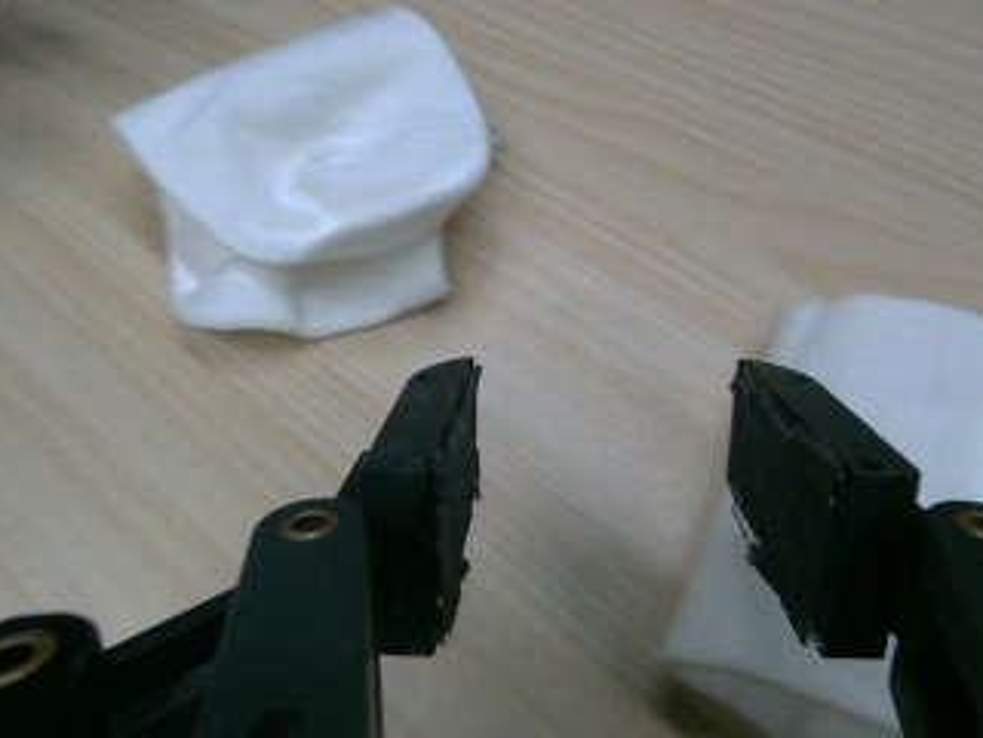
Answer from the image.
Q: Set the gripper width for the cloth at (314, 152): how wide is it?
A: Roughly 8.4 centimetres
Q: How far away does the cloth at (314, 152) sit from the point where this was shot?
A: Roughly 16.4 centimetres
